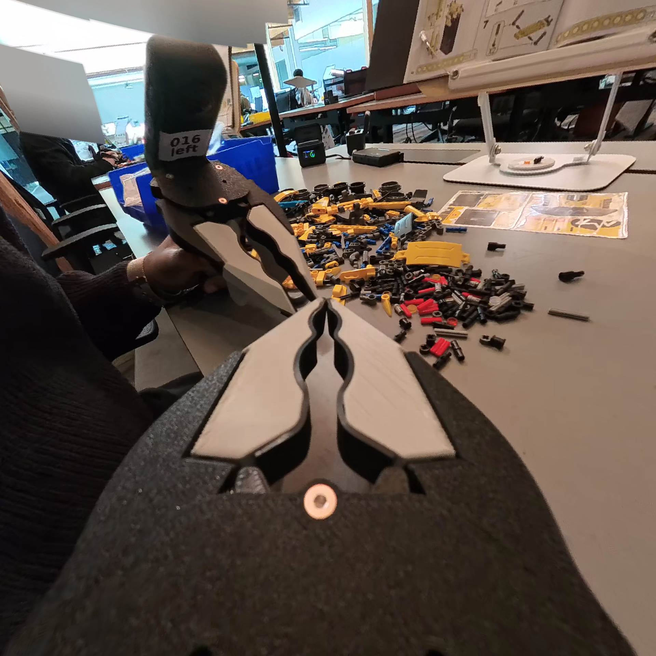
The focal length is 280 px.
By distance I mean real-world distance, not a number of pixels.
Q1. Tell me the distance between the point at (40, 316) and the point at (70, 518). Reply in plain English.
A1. I get 4.6 inches.

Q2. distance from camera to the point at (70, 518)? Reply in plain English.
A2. About 4.8 inches.

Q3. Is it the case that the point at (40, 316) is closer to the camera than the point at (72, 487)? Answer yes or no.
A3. no

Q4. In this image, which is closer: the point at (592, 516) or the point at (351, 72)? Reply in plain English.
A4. Going with the point at (592, 516).

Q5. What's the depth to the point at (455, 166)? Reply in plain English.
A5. Roughly 21.4 inches.

